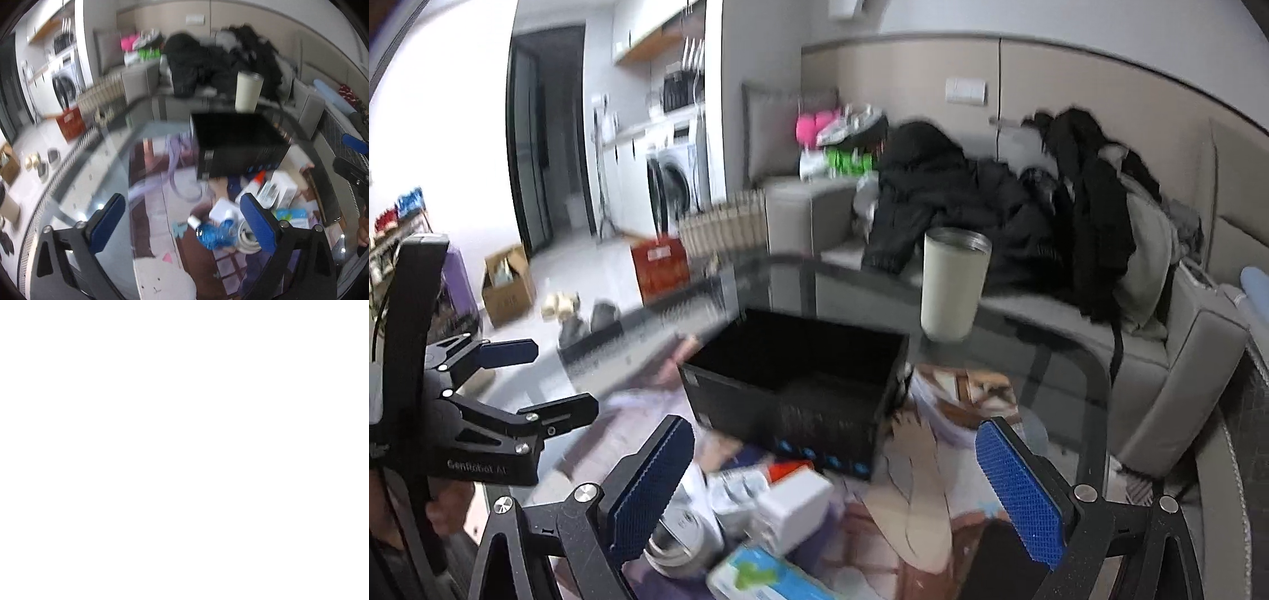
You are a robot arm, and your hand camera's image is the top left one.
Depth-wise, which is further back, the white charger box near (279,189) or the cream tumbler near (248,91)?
The cream tumbler.
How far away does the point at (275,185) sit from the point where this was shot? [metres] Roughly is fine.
0.18 metres.
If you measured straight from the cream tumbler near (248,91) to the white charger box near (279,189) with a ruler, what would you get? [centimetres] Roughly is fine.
30 centimetres.
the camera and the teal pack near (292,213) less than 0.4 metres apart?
Yes.
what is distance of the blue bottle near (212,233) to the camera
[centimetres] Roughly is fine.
16 centimetres.
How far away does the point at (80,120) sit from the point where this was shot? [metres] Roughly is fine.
1.07 metres.
